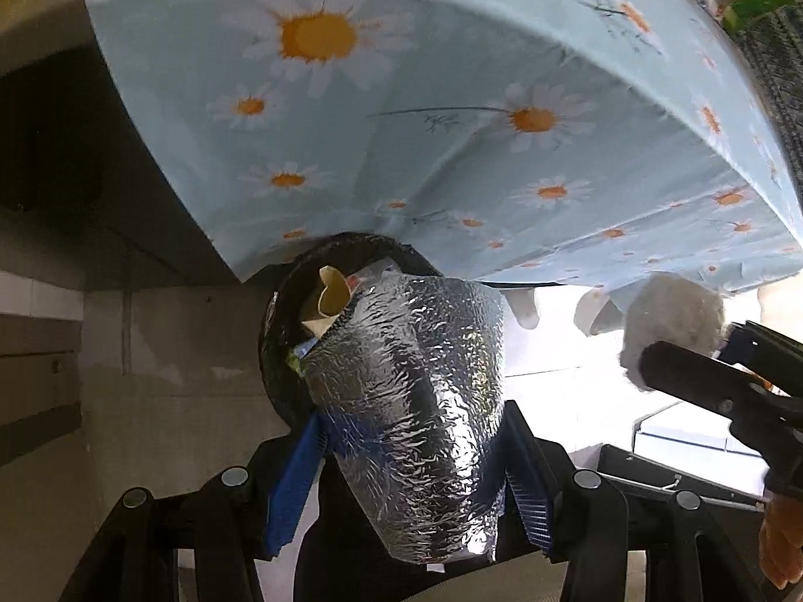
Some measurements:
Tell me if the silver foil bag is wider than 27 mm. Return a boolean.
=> True
